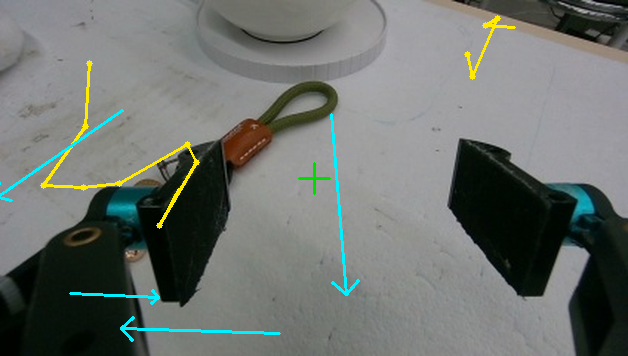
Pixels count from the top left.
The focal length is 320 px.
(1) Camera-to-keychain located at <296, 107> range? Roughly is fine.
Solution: about 224 millimeters
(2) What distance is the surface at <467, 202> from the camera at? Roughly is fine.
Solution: about 103 millimeters
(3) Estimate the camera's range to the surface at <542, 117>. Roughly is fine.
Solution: about 229 millimeters
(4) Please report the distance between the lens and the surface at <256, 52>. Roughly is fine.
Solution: about 241 millimeters
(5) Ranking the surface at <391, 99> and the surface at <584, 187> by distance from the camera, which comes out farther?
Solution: the surface at <391, 99>
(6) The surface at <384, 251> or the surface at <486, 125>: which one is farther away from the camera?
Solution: the surface at <486, 125>
